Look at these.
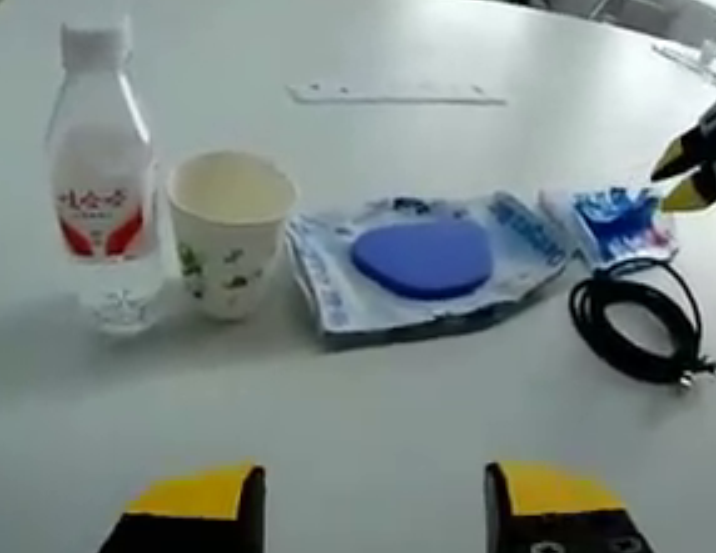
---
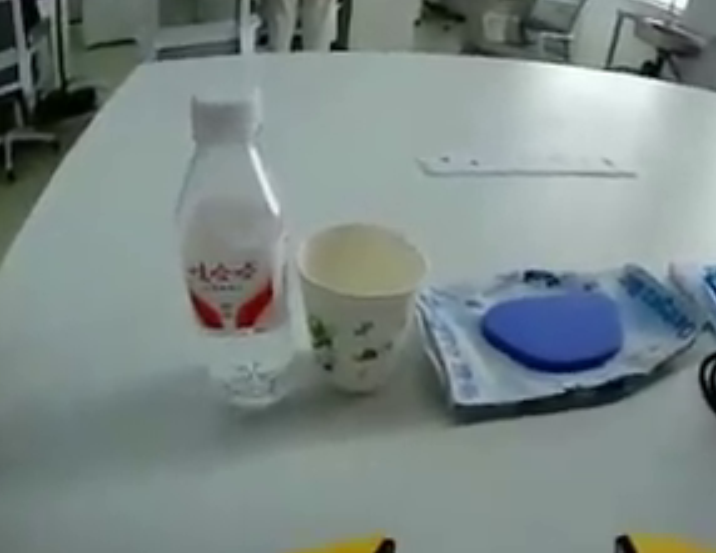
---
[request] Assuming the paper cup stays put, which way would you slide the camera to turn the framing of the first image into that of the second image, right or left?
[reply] left
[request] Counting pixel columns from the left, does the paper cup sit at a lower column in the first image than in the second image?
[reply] yes
